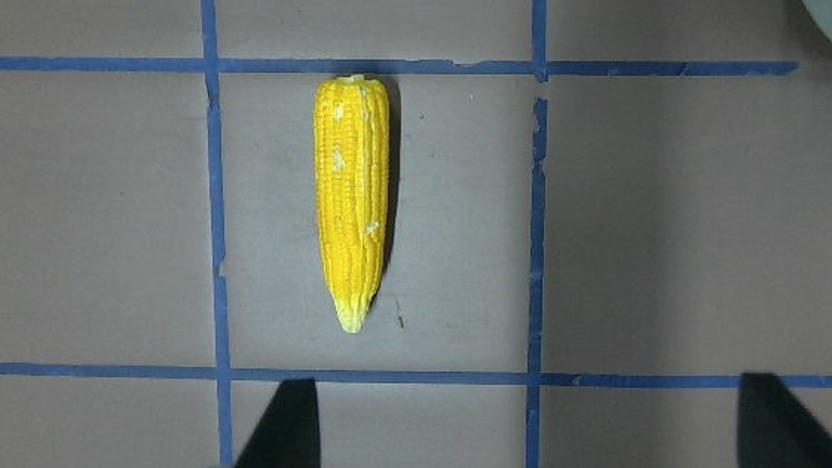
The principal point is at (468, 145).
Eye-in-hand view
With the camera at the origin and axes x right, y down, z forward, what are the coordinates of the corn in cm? (-7.7, -2.2, 45.4)
